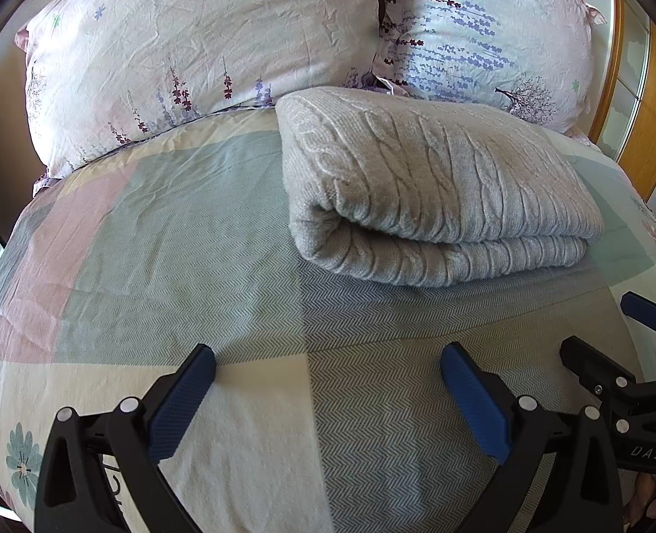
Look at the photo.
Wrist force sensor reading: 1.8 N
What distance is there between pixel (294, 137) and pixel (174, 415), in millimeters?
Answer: about 125 mm
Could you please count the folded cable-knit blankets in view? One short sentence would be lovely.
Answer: There is one folded cable-knit blanket.
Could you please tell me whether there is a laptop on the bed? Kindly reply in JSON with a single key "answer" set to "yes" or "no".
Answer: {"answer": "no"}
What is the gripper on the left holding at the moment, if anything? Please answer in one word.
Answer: Nothing
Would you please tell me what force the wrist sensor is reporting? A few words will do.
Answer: 1.8 N
